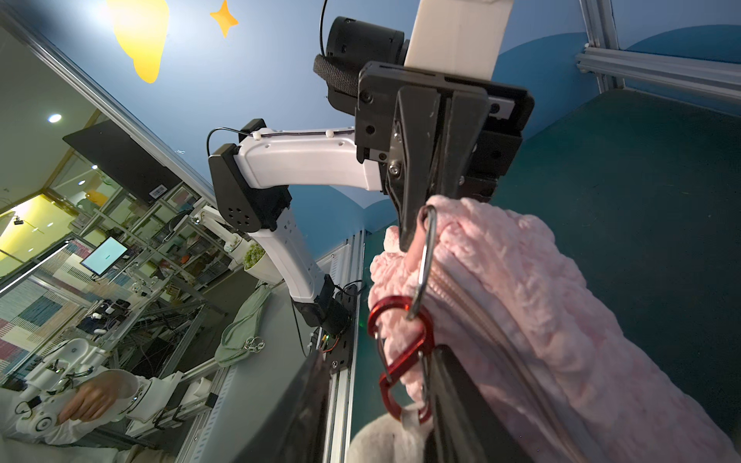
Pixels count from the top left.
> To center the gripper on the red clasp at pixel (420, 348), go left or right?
right
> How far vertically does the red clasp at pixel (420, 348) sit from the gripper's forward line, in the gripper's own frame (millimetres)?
up: 9
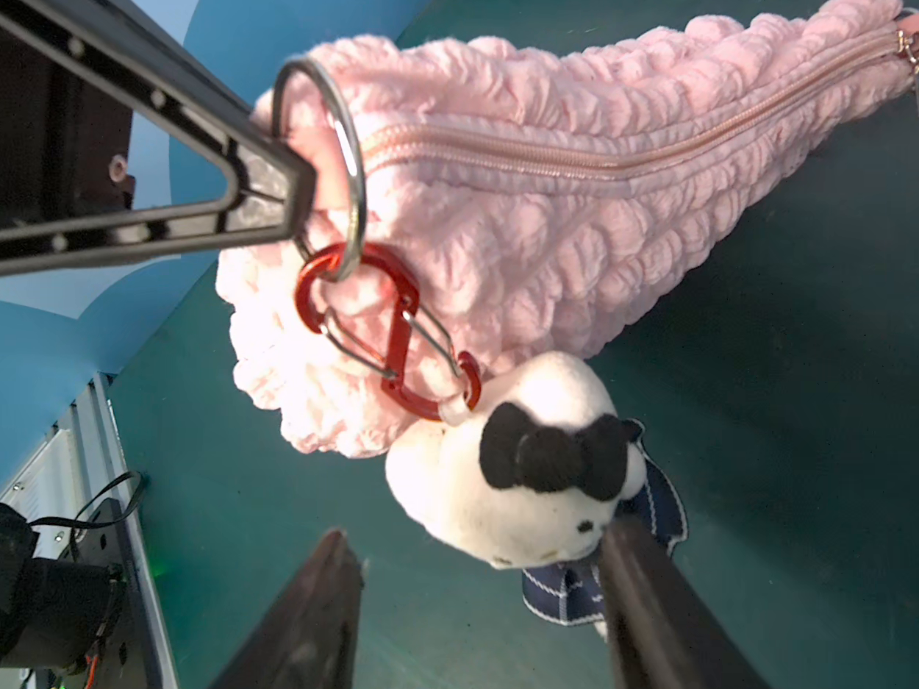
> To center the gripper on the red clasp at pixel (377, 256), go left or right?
left
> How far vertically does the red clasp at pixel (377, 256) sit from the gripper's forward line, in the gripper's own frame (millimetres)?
up: 40
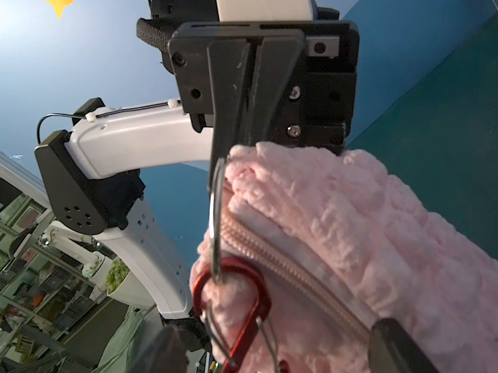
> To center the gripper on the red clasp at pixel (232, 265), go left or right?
left
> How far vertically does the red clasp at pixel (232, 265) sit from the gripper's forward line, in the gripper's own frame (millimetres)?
up: 18
